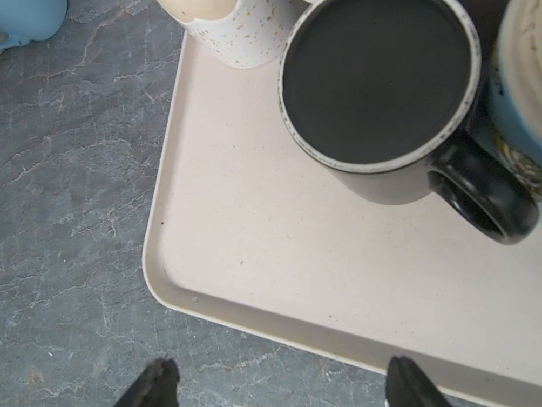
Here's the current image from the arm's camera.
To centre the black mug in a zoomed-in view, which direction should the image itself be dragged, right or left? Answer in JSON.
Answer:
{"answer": "left"}
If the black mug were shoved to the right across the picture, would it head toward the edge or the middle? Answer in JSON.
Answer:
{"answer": "the edge"}
